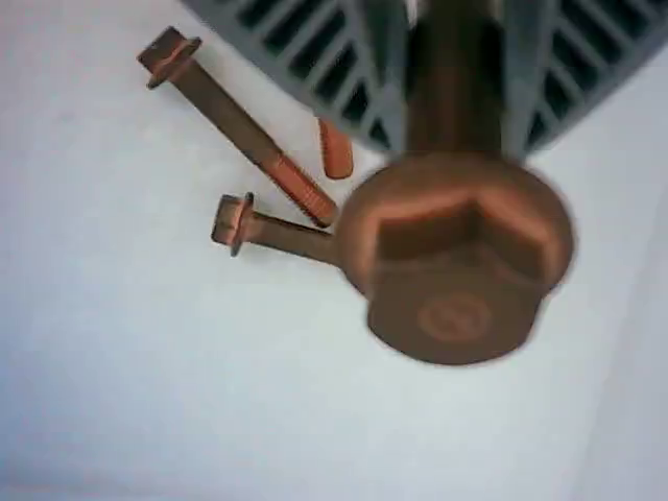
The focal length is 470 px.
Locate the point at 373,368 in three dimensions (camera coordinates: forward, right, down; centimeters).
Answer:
(30.2, 3.2, 7.9)

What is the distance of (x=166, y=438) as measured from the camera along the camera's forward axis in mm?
298

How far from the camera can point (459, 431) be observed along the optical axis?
0.947 feet

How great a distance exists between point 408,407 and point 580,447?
102 mm

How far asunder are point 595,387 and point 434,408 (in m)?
0.098

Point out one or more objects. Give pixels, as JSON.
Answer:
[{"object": "rusty bolt", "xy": [454, 261]}]

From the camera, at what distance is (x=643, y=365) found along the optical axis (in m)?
0.293

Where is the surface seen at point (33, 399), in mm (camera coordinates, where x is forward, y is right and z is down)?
(309, -187, 100)

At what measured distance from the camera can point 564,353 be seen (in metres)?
0.298

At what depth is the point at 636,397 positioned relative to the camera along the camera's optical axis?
11.32 inches

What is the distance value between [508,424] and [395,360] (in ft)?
0.250

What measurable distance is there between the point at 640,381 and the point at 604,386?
0.022 m

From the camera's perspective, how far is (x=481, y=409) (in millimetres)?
292

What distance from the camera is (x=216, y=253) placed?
0.329 m

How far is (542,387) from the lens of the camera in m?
0.293
